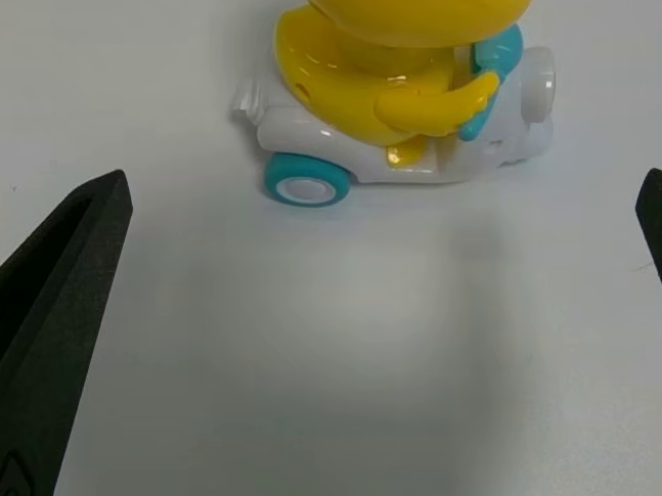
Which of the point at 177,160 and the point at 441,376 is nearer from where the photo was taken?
the point at 441,376

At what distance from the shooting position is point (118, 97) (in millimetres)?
218

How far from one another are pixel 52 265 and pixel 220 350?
0.097m

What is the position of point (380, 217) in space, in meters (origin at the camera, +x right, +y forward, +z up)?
(0.015, 0.203, 0.010)

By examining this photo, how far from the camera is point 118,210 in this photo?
4.46 inches

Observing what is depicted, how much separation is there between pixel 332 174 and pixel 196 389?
0.230 ft

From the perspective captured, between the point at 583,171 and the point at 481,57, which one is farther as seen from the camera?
the point at 583,171

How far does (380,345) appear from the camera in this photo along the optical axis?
0.620 ft

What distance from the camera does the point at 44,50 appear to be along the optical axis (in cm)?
22.5

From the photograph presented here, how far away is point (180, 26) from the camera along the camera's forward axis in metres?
0.229

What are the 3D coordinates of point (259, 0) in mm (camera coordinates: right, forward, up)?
(-26, 233, 88)

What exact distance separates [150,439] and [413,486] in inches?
2.79

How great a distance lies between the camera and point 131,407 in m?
0.183

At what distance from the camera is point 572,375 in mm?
186

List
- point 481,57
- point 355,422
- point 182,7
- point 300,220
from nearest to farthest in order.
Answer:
point 481,57 → point 355,422 → point 300,220 → point 182,7

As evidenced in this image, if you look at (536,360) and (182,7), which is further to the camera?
(182,7)

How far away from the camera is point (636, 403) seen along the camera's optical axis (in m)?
0.183

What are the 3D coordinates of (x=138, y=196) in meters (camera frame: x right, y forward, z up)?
(-0.060, 0.205, 0.016)

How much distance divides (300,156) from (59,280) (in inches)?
3.99

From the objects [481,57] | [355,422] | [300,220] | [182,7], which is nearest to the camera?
[481,57]

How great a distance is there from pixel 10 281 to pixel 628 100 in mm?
199

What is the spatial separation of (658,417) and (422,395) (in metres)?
0.064

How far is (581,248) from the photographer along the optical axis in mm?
199
